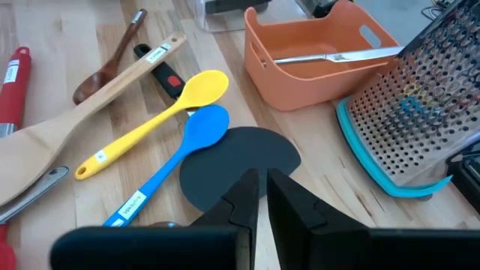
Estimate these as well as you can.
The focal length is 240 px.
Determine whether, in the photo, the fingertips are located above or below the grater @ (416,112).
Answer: below
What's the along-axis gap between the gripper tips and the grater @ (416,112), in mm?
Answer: 142
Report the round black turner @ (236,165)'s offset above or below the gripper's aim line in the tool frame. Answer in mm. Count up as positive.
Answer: -66
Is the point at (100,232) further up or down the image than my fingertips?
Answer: down
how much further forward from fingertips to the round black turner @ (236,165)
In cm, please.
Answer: 13.8
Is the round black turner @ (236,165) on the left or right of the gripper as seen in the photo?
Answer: left
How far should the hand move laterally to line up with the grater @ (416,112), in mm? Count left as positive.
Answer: -167
